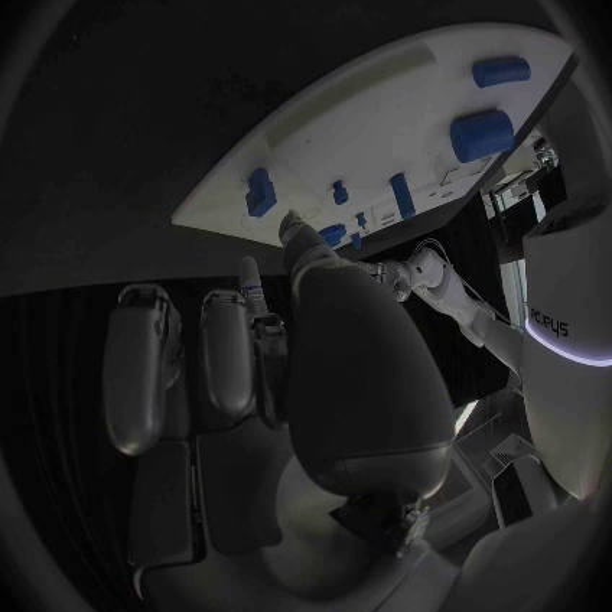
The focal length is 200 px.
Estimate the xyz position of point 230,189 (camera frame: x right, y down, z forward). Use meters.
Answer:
(-0.064, -0.079, 0.145)

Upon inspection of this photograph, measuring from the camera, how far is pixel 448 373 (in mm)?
1189

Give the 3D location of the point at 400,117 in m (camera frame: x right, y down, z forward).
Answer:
(0.066, -0.101, 0.099)

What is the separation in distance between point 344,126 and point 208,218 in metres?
0.14

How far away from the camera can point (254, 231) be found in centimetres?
23.8

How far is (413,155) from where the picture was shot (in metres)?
0.14

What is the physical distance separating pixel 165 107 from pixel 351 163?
0.14 m

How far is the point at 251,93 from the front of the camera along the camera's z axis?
8.1cm

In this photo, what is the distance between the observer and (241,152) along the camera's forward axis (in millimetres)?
113

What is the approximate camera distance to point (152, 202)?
122 millimetres

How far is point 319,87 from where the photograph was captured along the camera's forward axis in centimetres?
8.5

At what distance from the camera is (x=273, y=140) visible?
0.10m

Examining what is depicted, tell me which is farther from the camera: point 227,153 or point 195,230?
point 195,230

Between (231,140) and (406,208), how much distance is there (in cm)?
16.6

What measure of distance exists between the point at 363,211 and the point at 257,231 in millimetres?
168

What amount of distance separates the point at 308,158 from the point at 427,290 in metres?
0.50

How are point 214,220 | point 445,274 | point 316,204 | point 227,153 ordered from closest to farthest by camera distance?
point 227,153 < point 214,220 < point 316,204 < point 445,274

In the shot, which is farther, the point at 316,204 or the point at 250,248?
the point at 250,248

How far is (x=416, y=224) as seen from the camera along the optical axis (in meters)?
0.49

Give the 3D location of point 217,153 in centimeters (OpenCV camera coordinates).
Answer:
(-6.3, -8.7, 11.2)

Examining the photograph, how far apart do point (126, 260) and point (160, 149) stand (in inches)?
6.41

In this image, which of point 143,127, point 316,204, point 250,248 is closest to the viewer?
point 143,127

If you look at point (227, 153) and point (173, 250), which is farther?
point (173, 250)
